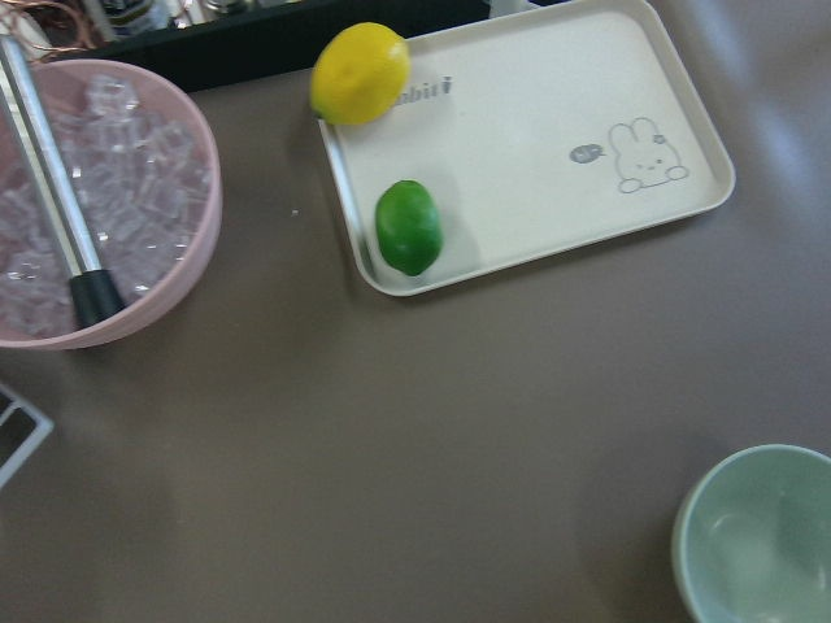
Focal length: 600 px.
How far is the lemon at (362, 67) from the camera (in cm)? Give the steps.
Real size ≈ 8.3 cm
Opposite edges: (335, 124), (383, 26)
Size in pixels = √((383 − 335)² + (124 − 26)²) = 109 px
Distance from the camera = focal length × real size ÷ size in pixels = 600 × 8.3 ÷ 109 = 45.7 cm
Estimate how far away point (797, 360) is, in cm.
44.8
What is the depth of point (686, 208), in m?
0.48
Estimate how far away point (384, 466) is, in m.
0.42
